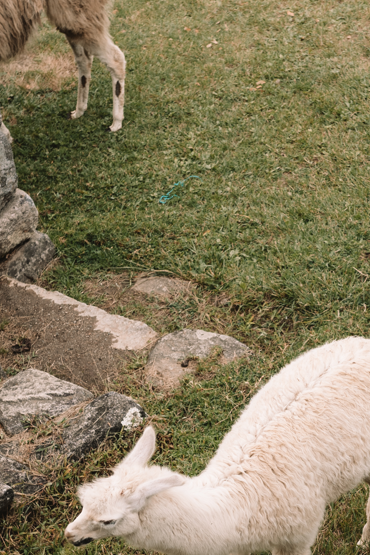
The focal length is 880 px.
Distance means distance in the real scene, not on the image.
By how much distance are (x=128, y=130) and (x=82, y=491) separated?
18.5ft

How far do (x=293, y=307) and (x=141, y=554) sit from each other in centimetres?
236

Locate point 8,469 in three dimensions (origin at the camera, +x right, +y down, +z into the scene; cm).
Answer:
(-95, 103, 494)

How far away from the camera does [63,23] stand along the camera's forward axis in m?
8.32

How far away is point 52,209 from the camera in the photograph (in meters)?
7.82

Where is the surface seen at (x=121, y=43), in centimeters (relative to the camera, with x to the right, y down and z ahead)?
(-75, -278, 1031)

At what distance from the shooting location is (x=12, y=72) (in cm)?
1005

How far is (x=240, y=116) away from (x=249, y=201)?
1.56 meters

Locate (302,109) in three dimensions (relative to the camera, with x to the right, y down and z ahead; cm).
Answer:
(118, -169, 870)

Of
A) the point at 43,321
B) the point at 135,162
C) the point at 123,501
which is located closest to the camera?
the point at 123,501

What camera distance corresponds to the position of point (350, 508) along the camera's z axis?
4.90m

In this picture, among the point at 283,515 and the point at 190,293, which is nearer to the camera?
the point at 283,515

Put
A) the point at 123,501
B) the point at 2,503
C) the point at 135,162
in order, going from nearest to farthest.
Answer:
the point at 123,501, the point at 2,503, the point at 135,162

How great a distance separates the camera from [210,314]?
21.2 ft

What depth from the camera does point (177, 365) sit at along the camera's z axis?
5.87 m

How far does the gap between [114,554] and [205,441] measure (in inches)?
36.0

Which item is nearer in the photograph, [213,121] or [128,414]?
[128,414]

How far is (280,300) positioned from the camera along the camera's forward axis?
255 inches

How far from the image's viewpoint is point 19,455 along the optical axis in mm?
5161

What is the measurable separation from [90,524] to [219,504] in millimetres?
542

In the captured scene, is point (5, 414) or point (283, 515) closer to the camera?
point (283, 515)

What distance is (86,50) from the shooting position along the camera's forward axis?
8.75 m

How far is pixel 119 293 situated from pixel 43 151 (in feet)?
7.87
